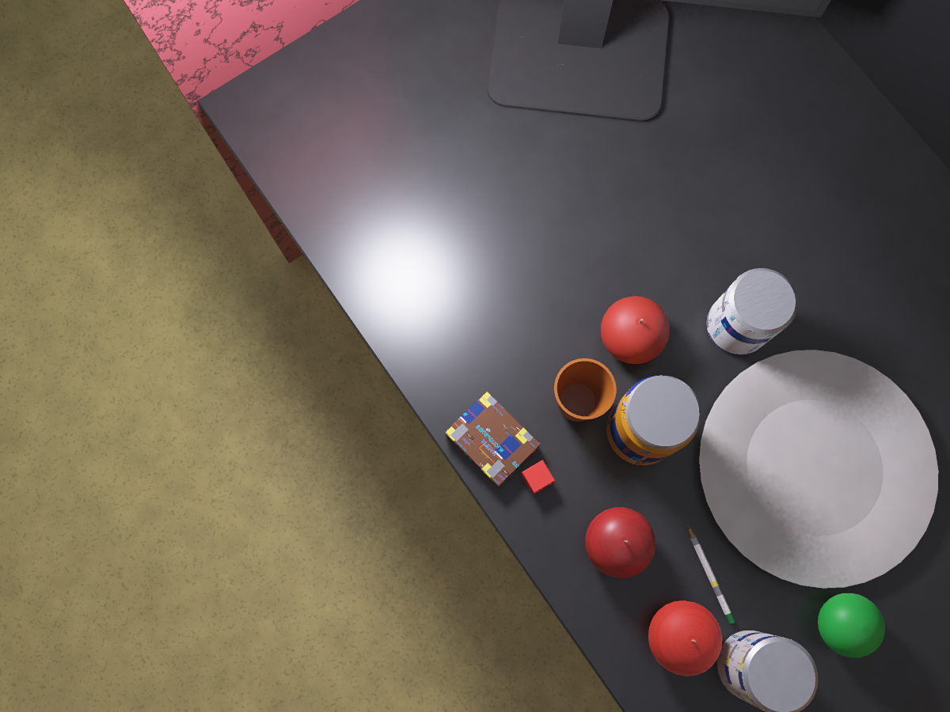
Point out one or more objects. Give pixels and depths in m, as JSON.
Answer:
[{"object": "plate", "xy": [818, 468], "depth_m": 1.071}, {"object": "pencil", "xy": [712, 577], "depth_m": 1.042}]

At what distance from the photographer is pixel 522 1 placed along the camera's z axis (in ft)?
3.924

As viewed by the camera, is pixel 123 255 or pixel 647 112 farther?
pixel 123 255

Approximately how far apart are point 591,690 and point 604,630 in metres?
0.650

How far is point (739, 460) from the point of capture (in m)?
1.070

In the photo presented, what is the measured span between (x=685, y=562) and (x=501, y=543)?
0.662 meters

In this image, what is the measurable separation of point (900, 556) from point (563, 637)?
0.735 metres

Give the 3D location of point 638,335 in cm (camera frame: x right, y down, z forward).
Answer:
(18.1, -2.3, 103.8)

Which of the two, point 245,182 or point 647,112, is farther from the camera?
point 245,182

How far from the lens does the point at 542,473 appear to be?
1047 mm

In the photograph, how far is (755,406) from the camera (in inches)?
42.58

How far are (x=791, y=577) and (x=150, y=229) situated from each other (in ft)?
4.395

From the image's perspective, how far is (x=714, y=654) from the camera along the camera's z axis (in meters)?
0.973

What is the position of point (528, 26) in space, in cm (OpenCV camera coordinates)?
(6.8, -41.8, 118.8)

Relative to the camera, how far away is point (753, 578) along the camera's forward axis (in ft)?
3.439

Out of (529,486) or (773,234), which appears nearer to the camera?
(529,486)

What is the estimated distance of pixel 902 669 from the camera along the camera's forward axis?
40.41 inches

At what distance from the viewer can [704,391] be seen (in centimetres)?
109.5
